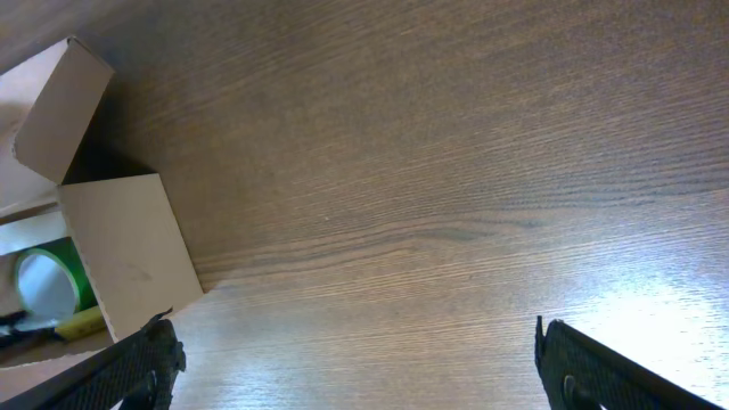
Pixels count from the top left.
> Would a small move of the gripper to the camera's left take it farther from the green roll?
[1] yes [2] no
[2]
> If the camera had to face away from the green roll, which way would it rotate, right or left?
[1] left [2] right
[2]
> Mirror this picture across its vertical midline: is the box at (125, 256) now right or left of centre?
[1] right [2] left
[1]
